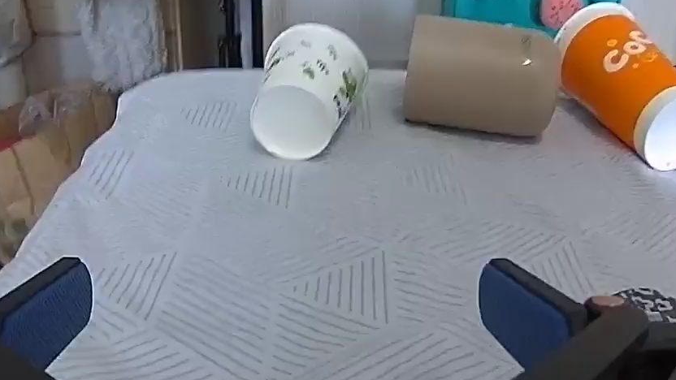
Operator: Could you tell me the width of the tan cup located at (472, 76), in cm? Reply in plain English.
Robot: Close to 7.4cm.
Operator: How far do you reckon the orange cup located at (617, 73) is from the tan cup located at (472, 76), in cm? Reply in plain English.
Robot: My estimate is 11.6cm.
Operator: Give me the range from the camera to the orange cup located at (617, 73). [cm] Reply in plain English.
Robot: It's about 38.8cm away.
